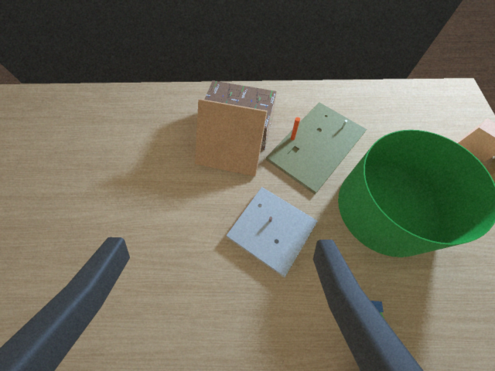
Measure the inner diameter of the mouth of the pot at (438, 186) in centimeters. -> 16.4
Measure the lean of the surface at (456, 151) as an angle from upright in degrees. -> 0
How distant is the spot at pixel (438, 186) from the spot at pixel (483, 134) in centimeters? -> 13.6
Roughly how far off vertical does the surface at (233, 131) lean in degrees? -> 41
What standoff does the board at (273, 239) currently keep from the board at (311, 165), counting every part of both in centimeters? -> 4.5
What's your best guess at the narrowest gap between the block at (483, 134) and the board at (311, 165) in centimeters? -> 17.4
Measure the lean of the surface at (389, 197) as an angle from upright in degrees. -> 90
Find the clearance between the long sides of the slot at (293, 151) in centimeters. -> 1.1
